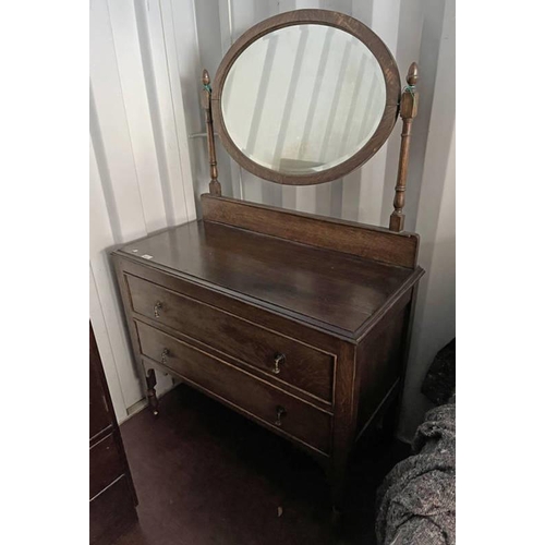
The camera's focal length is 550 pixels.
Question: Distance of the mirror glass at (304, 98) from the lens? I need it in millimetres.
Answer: It's about 1748mm away.

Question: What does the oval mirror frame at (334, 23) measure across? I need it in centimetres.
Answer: About 56.9cm.

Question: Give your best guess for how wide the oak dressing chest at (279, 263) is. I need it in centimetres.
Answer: About 92.7cm, judging by the image.

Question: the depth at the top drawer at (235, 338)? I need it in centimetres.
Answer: The top drawer at (235, 338) sits about 165.1cm away.

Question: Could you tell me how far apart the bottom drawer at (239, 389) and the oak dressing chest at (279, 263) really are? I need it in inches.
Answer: Approximately 16.7in.

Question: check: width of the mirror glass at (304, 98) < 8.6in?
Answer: nope

